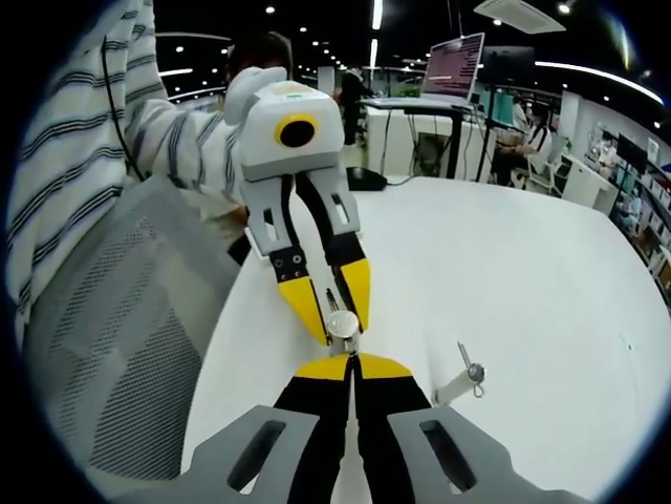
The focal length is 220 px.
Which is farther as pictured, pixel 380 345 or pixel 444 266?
pixel 444 266

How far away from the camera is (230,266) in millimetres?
257

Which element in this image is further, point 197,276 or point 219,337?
point 197,276

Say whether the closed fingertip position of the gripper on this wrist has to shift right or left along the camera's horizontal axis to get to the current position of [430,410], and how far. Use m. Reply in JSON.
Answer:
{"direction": "right", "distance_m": 0.023}

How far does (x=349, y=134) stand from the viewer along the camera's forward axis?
9.790ft

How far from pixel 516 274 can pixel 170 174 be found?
45.7cm

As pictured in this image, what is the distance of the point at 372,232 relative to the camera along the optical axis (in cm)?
30.4

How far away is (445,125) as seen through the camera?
4.735ft

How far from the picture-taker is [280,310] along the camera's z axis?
212 mm

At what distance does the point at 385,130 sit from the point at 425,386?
1940 mm

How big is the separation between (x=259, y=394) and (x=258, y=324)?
0.071 m

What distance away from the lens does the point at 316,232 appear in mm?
309

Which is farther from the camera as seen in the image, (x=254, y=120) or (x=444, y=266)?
(x=444, y=266)

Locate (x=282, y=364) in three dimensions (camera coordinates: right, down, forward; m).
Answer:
(-0.054, 0.091, 0.169)

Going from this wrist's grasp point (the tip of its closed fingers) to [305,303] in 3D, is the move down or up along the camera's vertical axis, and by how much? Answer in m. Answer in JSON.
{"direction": "up", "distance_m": 0.033}

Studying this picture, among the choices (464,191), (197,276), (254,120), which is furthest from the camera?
(464,191)

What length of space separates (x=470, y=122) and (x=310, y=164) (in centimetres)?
212.7

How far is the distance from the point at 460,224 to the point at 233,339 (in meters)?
0.343

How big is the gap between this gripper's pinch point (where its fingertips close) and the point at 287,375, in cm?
7.3

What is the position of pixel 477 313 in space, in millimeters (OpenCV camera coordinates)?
(135, 58, 197)

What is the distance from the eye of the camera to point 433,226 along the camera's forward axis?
1.023 feet

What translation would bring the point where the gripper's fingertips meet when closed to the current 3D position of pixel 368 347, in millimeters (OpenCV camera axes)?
(15, 15, 56)

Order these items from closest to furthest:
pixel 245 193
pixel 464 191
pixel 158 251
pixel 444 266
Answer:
pixel 245 193, pixel 158 251, pixel 444 266, pixel 464 191

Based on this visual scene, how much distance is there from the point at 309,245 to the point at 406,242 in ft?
0.415

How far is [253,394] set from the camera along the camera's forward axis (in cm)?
14.7

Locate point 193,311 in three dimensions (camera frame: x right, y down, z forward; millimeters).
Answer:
(-169, 59, 200)

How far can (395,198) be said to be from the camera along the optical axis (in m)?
0.379
